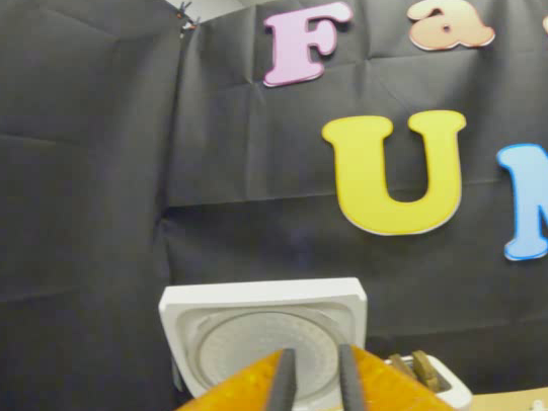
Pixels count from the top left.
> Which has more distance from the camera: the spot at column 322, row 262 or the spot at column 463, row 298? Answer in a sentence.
The spot at column 322, row 262 is the farther one.
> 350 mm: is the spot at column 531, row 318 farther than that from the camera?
Yes.
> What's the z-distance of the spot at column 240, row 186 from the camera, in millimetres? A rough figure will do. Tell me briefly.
Maybe 929 mm.
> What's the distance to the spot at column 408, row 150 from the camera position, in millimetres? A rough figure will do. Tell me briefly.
Approximately 748 mm.
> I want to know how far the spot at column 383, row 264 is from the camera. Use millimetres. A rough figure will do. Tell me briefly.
743 mm.
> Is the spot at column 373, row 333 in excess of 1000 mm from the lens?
No.
